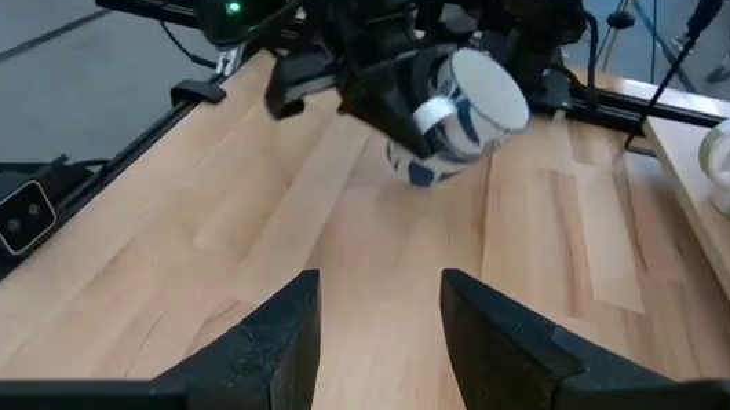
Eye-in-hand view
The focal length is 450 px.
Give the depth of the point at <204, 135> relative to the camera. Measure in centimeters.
around 46.3 centimeters
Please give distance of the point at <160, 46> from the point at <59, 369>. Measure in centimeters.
around 241.8 centimeters
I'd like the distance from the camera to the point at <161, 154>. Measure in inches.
around 16.9 inches
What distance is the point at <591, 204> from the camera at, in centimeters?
around 47.1 centimeters
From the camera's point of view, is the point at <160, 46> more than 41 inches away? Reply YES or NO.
YES
